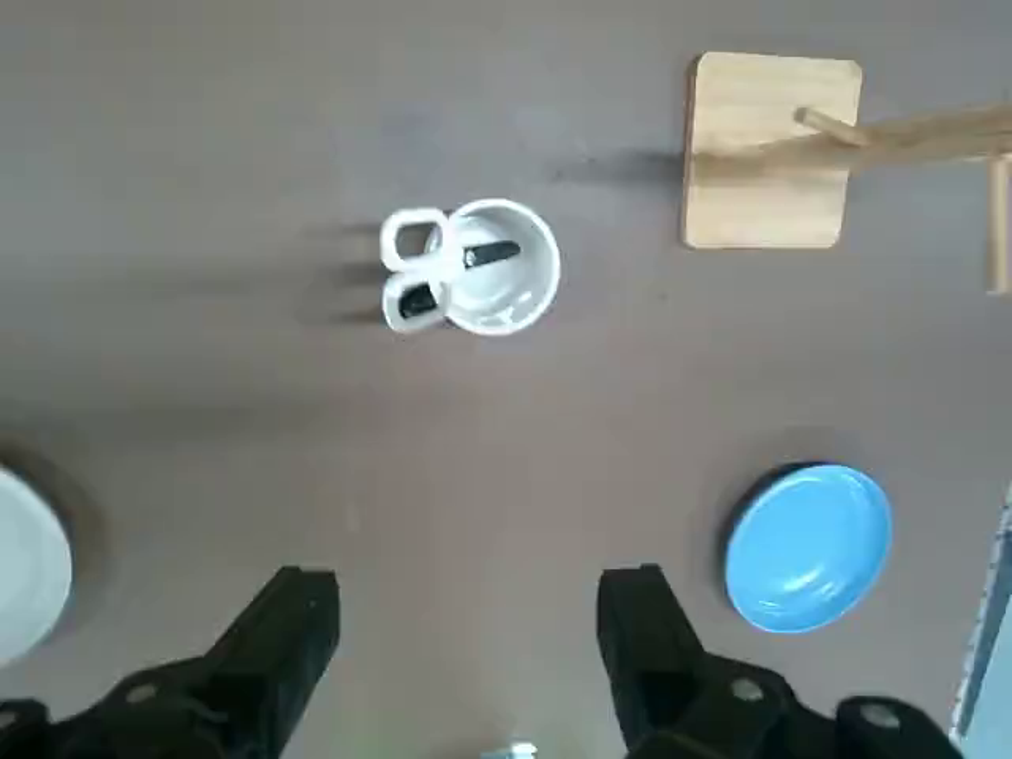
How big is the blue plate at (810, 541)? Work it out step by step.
Actual size: about 19.5 cm
Edges: (767, 630), (848, 469)
Apparent size = sqrt((848 - 767)^2 + (630 - 469)^2) = 180 px
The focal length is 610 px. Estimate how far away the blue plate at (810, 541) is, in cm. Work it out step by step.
Depth = focal length * actual size / apparent size = 610 * 19.5 / 180 = 66.1 cm
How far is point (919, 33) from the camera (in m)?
0.55
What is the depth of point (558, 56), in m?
0.49
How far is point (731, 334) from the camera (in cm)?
58.5
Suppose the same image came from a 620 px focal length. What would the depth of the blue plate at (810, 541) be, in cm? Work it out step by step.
Depth = focal length * actual size / apparent size = 620 * 19.5 / 180 = 67.2 cm
